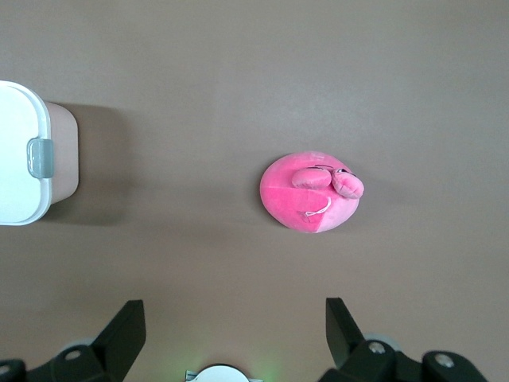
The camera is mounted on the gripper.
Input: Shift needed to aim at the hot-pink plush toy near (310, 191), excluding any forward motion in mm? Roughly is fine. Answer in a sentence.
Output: Adjust 103 mm to the right and 21 mm up.
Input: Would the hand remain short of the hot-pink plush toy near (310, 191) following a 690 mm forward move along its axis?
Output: no
